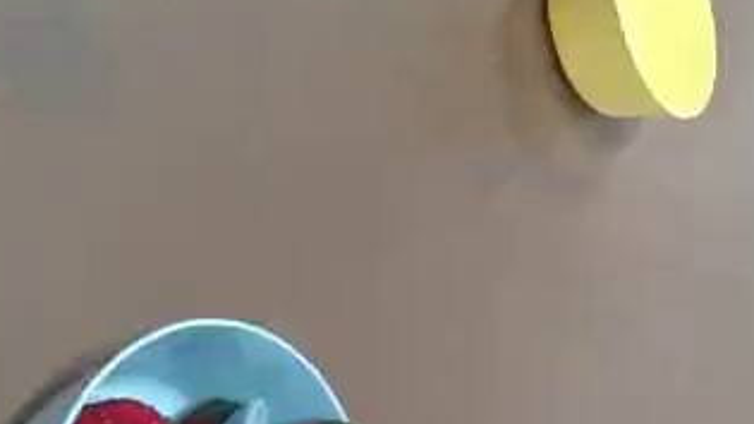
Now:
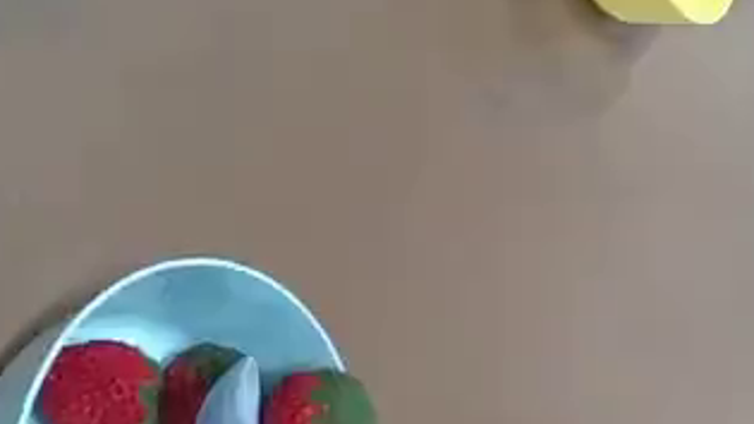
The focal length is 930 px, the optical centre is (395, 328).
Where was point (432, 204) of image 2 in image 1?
[431, 283]
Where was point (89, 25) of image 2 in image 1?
[115, 102]
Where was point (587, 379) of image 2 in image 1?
out of view
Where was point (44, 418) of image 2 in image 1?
out of view
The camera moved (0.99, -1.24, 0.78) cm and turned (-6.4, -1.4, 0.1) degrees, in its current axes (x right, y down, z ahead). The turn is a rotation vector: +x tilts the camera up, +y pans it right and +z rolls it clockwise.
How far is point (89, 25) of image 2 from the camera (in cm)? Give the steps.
Same point in image 1: (115, 102)
Lens distortion: small
Corrected for the turn = (115, 102) rotated by (6.4, 1.4, -0.1) degrees = (130, -9)
Shift in x = 130 - 89 = 41 px
Pixels from centre = 130 - 395 = -265 px
Depth = (focal length · move right - pixels from centre · move ahead) / shift = (930 · 0.99 - (-265) · 0.78) / 41 = (920.7 - (-206.7)) / 41 = 1127.4 / 41 = 27.5 cm
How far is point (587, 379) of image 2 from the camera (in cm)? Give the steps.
Same point in image 1: out of view, so can't triangulate
Depth by eye ≈ 47.4 cm
